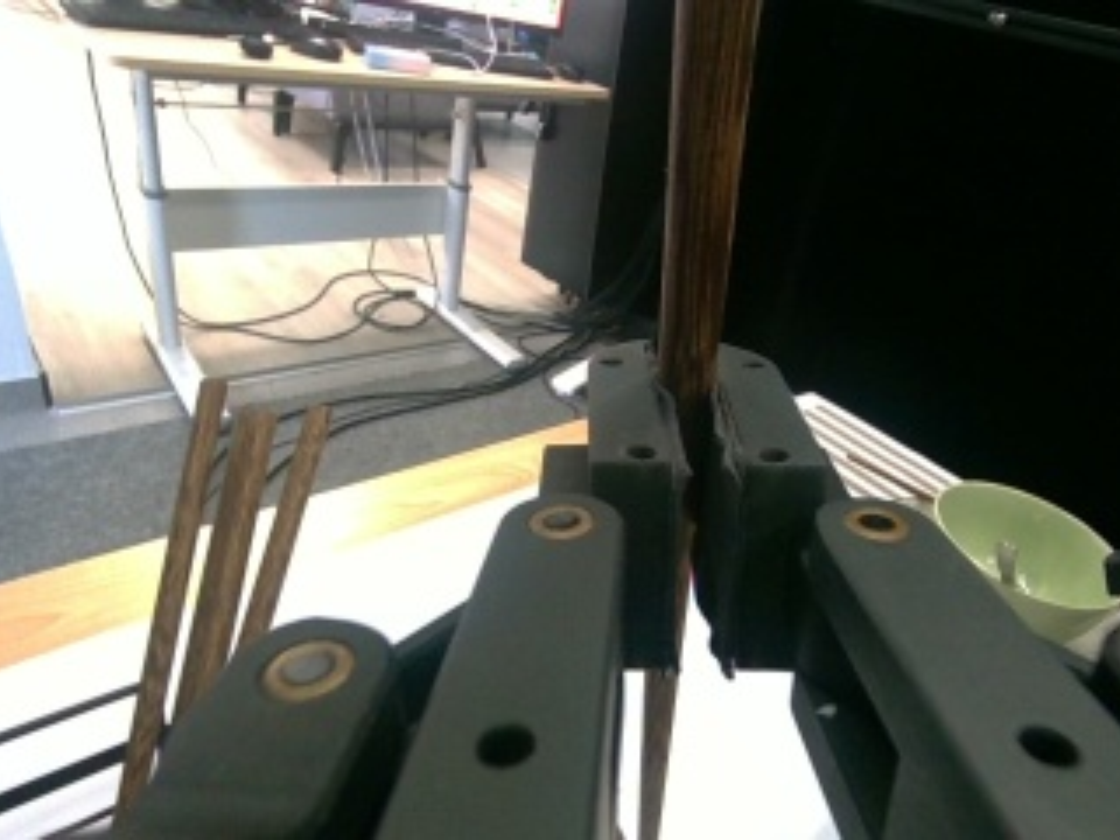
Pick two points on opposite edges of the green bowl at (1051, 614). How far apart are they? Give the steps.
Real span ≈ 12.1 cm
Edges: (976, 481), (1098, 620)
Span in the image = √((1098 − 976)² + (620 − 481)²) = 185 px
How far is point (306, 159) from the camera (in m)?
3.259
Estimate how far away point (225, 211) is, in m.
1.711
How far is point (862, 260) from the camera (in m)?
1.571
